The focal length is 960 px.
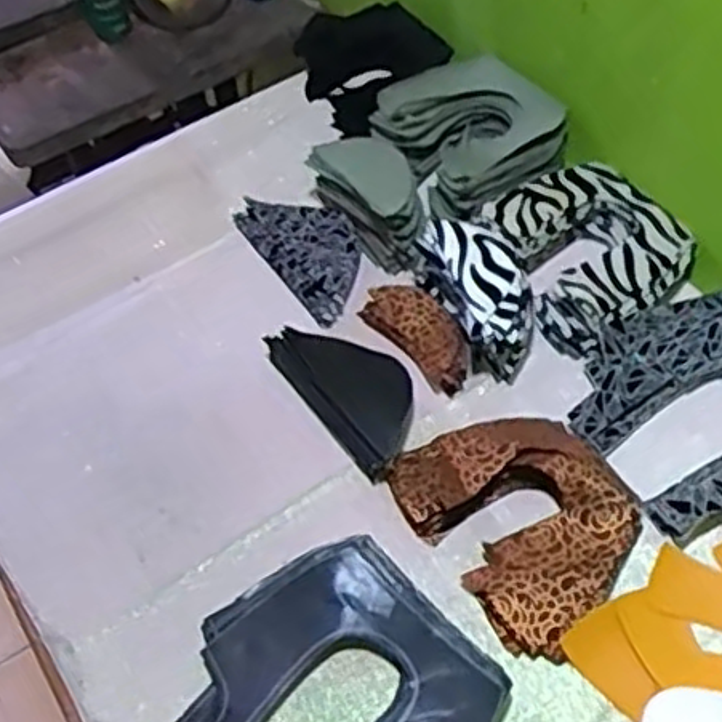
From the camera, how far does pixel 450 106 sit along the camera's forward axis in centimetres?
91.8

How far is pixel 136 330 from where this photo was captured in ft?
2.855

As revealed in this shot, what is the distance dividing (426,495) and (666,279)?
10.89 inches

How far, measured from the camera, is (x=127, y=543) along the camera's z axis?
28.78 inches

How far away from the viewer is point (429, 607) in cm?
65.5

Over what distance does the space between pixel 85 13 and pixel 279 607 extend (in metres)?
0.775

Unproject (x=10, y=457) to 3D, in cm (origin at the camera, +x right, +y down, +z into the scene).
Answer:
(-29.2, 8.0, 80.1)

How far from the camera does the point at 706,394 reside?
2.481 ft

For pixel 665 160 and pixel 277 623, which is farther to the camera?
pixel 665 160

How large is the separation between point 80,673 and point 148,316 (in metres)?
0.333

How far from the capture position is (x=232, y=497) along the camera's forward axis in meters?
0.750

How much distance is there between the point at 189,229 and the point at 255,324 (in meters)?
0.128

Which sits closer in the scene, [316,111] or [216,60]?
[316,111]

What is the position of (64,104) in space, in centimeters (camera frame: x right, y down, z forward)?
(-32.3, -27.9, 107.2)

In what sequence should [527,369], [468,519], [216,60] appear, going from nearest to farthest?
[468,519]
[527,369]
[216,60]

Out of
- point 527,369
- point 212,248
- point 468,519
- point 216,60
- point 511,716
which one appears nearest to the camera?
point 511,716

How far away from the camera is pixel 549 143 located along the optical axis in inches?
34.45

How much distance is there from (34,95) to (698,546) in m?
0.851

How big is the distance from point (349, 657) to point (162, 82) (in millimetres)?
697

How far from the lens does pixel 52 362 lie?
856 millimetres

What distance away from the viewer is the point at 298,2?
112.4 cm

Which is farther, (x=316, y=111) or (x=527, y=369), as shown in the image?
(x=316, y=111)

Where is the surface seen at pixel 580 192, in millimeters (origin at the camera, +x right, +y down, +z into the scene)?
(191, -146, 844)
